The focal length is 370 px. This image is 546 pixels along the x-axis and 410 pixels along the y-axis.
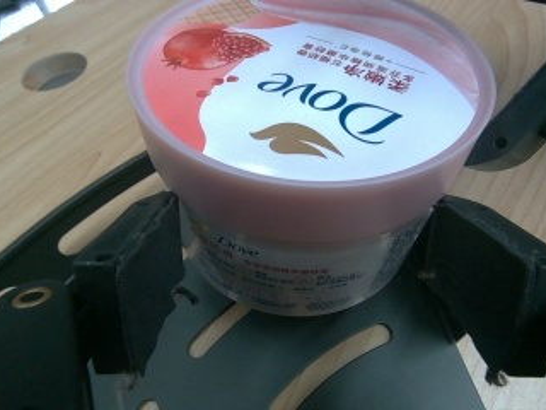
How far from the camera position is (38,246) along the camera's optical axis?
0.15 metres

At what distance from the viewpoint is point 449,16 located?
287mm

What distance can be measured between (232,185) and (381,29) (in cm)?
5.5

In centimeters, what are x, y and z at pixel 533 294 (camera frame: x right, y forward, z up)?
(4.5, 6.4, -1.6)

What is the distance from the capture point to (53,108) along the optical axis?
25.4 centimetres

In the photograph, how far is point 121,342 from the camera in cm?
6.8

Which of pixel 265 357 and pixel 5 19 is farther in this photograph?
pixel 5 19

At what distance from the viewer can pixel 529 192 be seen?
18.6 centimetres

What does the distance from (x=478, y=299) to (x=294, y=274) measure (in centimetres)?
4.0

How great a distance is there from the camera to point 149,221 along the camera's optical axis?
3.12 inches

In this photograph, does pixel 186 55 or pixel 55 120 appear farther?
pixel 55 120

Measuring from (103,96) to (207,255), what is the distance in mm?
208

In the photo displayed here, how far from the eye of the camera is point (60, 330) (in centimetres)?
5.7

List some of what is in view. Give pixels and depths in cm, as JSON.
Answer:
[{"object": "lid", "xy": [311, 94], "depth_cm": 7.9}]

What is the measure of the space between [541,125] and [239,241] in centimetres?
8.6

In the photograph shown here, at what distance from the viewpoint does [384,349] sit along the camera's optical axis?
5.70 inches

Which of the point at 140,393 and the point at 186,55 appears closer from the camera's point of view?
the point at 186,55

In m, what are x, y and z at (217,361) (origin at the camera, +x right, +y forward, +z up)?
(-0.022, 0.147, -0.062)
